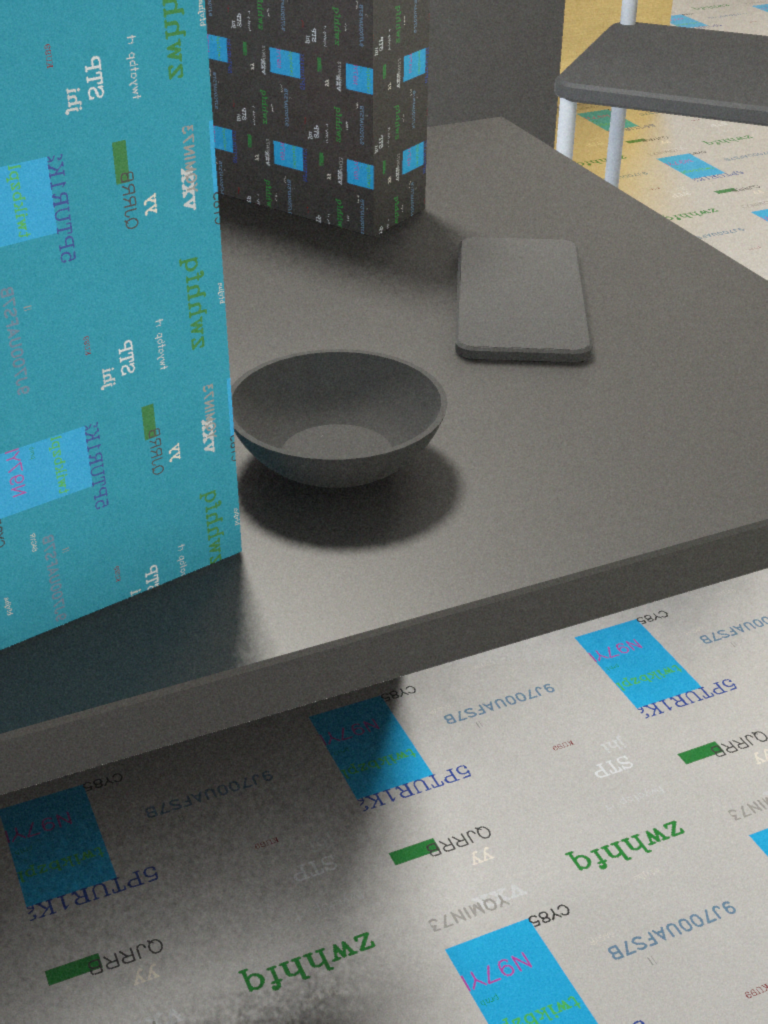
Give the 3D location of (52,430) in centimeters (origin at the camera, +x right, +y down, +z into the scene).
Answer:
(-12.4, -3.1, 50.7)

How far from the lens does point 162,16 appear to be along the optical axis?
458 millimetres

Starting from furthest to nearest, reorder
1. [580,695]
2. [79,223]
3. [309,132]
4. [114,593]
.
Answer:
[580,695] → [309,132] → [114,593] → [79,223]

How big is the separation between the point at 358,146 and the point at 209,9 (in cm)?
13.7

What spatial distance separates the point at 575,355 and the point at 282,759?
0.916 m

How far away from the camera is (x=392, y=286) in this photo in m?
0.827

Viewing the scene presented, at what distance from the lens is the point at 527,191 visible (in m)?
0.959

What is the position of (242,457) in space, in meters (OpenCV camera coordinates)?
(-0.069, -0.027, 0.662)

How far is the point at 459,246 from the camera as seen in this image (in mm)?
860

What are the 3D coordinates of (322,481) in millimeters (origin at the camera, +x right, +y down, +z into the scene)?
(-28, -14, 616)

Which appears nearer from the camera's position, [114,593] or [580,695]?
[114,593]

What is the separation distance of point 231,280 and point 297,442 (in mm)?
205

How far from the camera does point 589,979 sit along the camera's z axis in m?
1.305

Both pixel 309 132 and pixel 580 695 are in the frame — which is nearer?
pixel 309 132

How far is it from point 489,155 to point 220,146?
21.3 centimetres

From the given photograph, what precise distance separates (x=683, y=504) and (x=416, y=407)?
13.7 centimetres

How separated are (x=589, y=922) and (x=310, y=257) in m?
0.802

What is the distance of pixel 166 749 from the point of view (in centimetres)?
156.2

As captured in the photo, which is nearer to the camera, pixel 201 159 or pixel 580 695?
pixel 201 159

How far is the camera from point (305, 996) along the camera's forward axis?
50.70 inches

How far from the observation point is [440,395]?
646 millimetres

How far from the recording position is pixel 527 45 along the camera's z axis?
9.345ft

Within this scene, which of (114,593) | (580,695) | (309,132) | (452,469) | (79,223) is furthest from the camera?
(580,695)
